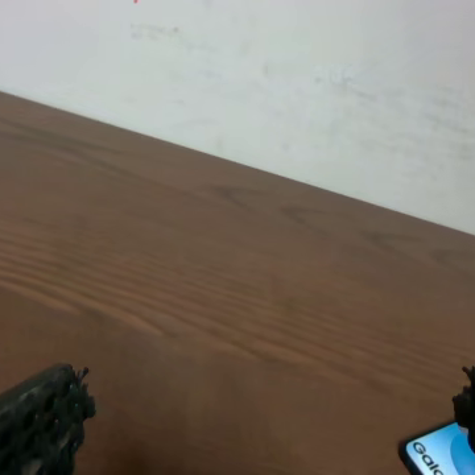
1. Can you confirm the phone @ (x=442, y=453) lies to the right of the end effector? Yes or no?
Yes.
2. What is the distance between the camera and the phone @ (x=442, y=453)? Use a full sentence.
Seen from the camera, the phone @ (x=442, y=453) lies at a depth of 29.0 cm.
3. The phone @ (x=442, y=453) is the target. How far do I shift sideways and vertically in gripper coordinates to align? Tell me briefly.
Move 11.7 cm to the right and 18.7 cm down.
